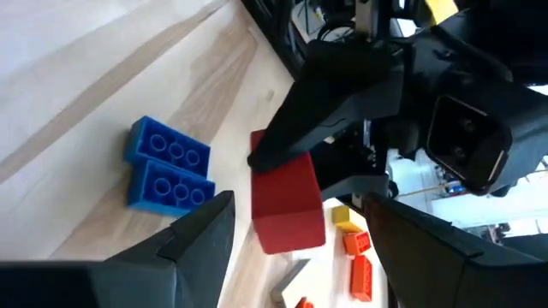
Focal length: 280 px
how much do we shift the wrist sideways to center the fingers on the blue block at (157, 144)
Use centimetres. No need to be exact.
11 cm left
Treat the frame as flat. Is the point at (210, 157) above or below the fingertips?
above
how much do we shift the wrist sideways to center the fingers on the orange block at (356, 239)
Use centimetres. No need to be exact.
12 cm right
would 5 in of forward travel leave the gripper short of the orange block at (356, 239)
yes
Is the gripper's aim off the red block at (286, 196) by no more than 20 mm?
yes
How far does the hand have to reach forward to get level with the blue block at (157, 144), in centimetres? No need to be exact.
about 11 cm
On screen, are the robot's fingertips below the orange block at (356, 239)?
no
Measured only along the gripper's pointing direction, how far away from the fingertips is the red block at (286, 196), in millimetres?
about 13 mm
